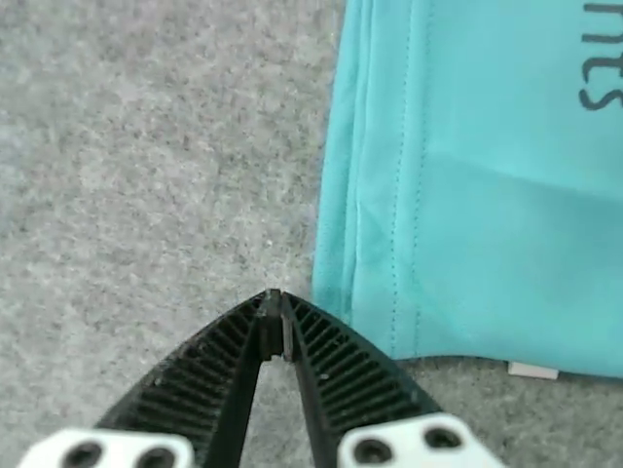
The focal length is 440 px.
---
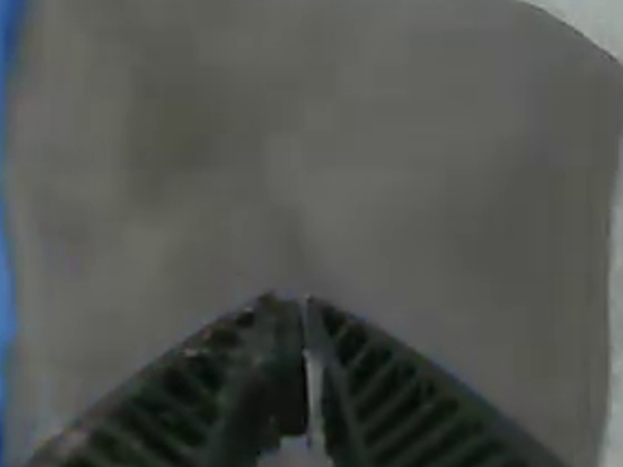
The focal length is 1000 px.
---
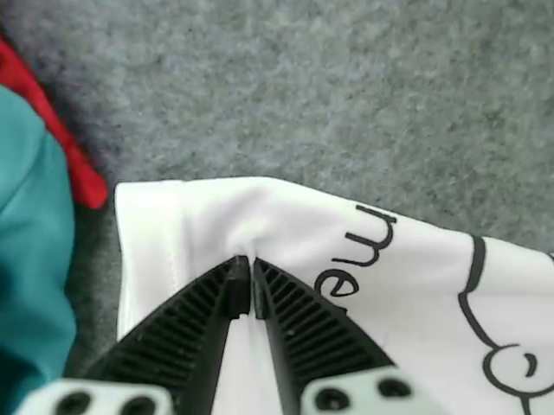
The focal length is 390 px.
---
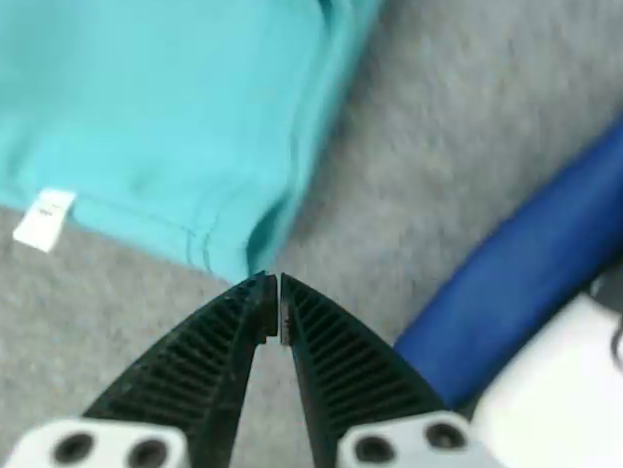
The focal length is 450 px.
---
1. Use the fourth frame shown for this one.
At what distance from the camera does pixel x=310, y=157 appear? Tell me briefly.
Looks like 6.4 inches.
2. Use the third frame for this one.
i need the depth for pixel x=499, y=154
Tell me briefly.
It's about 4.5 inches away.
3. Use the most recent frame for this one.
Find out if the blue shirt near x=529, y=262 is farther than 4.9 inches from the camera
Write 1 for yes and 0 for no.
1
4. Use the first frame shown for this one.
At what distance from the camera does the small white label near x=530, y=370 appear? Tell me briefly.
Roughly 5.2 inches from the viewpoint.
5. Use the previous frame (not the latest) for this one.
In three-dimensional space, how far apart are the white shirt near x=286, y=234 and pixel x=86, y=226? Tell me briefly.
2.4 inches
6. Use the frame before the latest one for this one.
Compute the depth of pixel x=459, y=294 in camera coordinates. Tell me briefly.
Maybe 4.9 inches.
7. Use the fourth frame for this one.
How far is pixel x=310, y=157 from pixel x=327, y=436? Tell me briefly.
Best guess: 4.0 inches.
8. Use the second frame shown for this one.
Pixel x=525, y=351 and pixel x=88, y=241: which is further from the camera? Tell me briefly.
That would be pixel x=525, y=351.
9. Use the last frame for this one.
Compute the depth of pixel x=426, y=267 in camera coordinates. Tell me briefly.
Around 7.3 inches.
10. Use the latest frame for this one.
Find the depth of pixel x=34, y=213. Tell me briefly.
It's roughly 7.0 inches from the lens.
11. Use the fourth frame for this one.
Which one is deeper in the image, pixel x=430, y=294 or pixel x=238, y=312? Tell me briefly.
The more distant is pixel x=430, y=294.
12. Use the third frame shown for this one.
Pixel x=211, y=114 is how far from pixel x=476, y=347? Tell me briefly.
About 4.4 inches apart.
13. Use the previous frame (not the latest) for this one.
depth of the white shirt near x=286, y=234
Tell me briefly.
It's roughly 4.7 inches from the lens.
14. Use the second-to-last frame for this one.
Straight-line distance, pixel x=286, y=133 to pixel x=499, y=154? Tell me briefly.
It's about 2.4 inches.
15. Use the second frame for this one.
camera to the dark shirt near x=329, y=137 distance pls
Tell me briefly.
The camera is 11.4 inches from the dark shirt near x=329, y=137.
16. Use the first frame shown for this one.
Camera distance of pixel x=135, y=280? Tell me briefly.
Maybe 5.5 inches.
